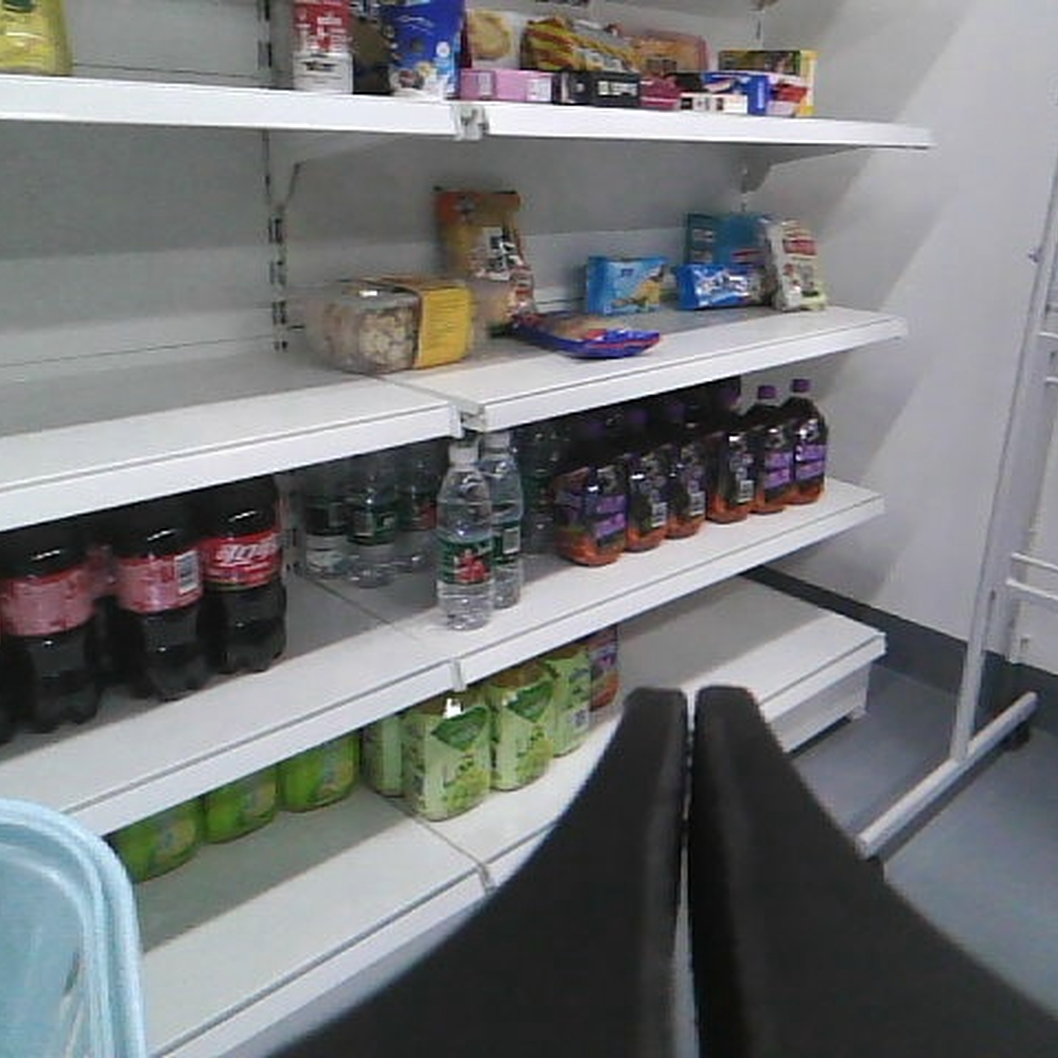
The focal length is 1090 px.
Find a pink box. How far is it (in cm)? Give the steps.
Position in the image: (514, 87)
Endpoints: (461, 83), (552, 87)
Apparent size = sqrt((552 - 461)^2 + (87 - 83)^2) = 91 px
True size: about 9.8 cm
Depth = focal length * true size / apparent size = 1090 * 9.8 / 91 = 117.4 cm
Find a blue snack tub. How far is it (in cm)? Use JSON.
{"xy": [65, 937], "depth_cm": 34.9}
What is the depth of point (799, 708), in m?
1.81
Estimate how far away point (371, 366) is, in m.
1.25
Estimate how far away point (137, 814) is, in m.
0.99
